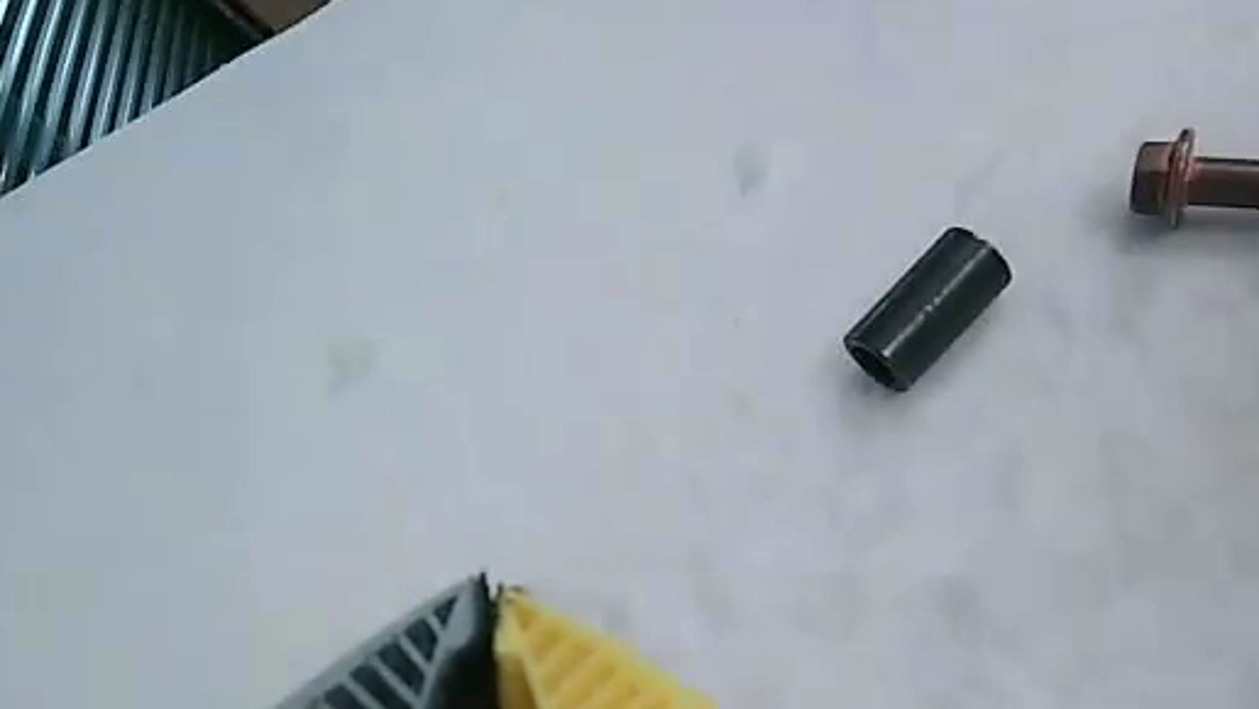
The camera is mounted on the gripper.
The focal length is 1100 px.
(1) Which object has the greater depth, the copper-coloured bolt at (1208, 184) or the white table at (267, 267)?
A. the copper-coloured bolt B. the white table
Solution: B
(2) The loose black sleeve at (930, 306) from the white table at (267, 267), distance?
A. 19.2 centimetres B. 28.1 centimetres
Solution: B
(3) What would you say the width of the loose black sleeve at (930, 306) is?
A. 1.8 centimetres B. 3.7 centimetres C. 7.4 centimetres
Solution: A
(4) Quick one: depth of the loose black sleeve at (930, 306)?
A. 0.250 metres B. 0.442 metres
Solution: A
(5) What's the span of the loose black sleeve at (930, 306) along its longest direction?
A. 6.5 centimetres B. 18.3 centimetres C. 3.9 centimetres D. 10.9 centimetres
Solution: C
